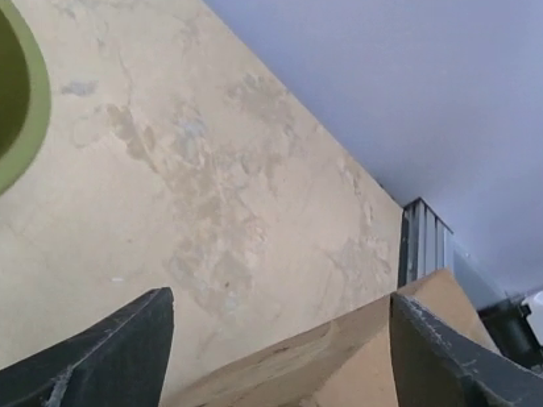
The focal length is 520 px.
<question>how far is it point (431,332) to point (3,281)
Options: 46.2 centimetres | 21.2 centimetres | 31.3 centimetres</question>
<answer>31.3 centimetres</answer>
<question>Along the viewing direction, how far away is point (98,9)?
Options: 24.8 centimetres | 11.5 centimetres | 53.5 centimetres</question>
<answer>53.5 centimetres</answer>
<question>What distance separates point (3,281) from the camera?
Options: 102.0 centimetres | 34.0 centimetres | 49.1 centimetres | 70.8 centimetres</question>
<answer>34.0 centimetres</answer>
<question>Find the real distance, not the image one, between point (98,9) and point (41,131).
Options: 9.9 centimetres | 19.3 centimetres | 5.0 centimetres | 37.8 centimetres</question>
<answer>37.8 centimetres</answer>
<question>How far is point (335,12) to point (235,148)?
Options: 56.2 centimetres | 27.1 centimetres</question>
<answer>27.1 centimetres</answer>
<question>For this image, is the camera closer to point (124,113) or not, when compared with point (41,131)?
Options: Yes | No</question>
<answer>No</answer>
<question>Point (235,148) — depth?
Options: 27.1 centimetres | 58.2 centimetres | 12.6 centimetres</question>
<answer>58.2 centimetres</answer>
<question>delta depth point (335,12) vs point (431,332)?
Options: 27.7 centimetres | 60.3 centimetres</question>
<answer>60.3 centimetres</answer>
